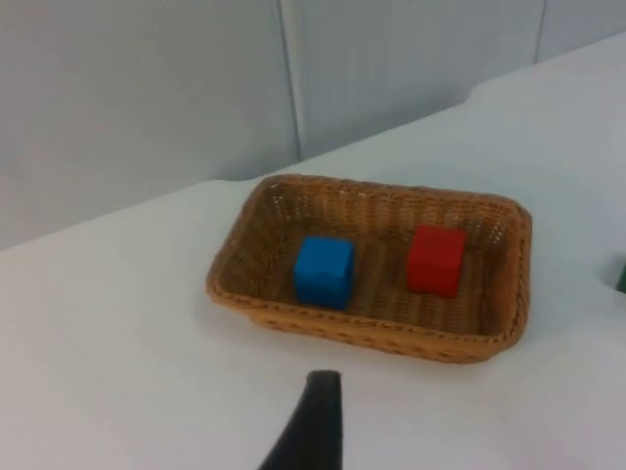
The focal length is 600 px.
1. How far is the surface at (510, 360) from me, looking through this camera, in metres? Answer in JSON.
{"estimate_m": 0.559}
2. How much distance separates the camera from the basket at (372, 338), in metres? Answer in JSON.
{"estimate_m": 0.563}
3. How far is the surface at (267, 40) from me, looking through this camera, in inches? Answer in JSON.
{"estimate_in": 27.5}
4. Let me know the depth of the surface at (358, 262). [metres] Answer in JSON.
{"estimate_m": 0.646}
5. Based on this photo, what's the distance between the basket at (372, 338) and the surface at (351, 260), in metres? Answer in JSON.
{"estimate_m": 0.083}
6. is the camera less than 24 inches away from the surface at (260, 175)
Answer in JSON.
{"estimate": false}
